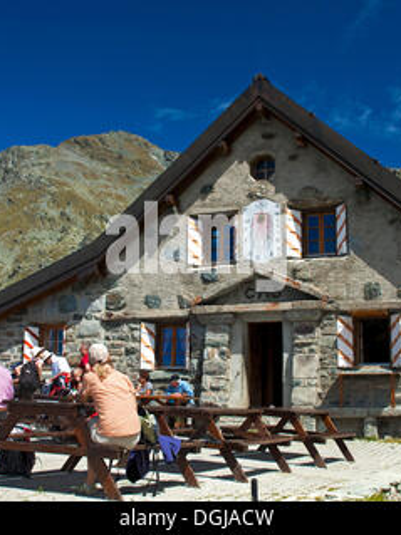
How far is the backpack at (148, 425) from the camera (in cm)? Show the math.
Opposite edges: (147, 410), (151, 444)
Physical span ~ 32.1 cm
Span in the image = sqrt((151 - 147)**2 + (444 - 410)**2) = 34 px
Focal length ~ 710 px
Depth = focal length * physical span / span in the image = 710 * 32.1 / 34 = 670.3 cm
